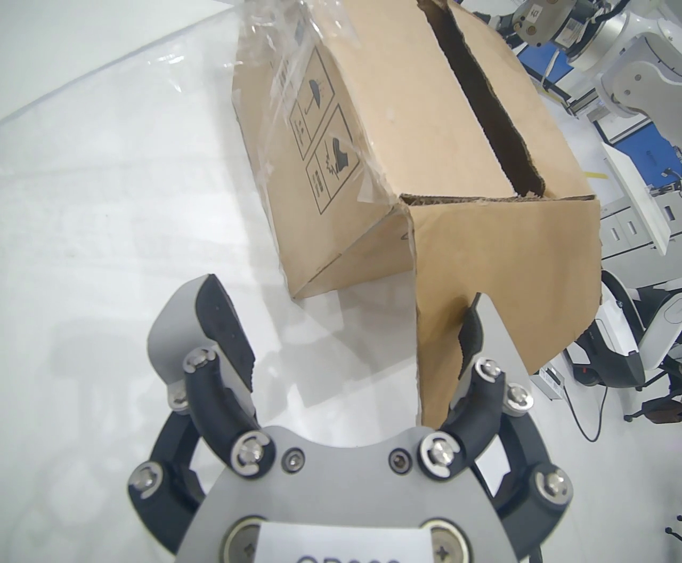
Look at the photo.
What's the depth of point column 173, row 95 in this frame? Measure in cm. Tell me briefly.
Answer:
The z-distance from the camera to point column 173, row 95 is 23.9cm.
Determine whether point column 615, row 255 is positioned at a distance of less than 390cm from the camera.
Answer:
Yes.
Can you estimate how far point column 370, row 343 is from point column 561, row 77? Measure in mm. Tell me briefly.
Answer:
The actual distance between point column 561, row 77 and point column 370, row 343 is close to 5008mm.
